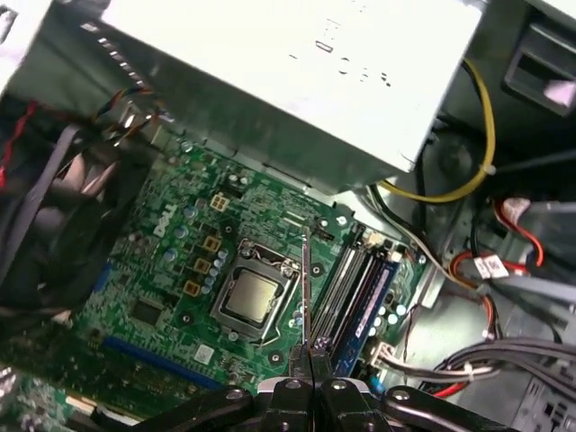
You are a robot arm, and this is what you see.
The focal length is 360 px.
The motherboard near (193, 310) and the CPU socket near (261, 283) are 2.2 inches apart.
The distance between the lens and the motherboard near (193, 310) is 10.8 inches.
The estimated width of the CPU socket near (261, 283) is 2.0 inches.
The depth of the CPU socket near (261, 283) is 10.7 inches.
